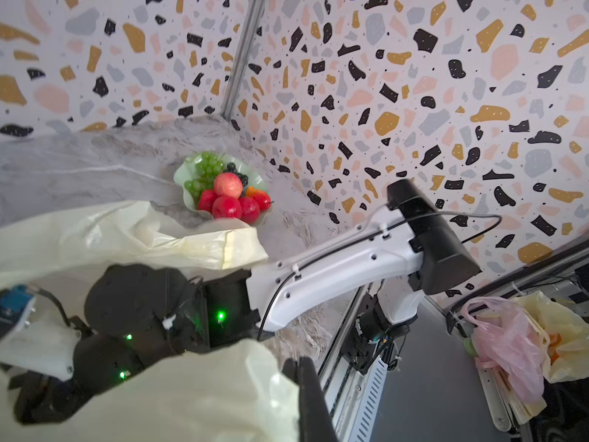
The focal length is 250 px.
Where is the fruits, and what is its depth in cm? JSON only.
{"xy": [228, 185], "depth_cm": 51.9}
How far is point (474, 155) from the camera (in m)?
0.632
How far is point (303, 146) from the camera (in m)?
0.841
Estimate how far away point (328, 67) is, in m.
0.713
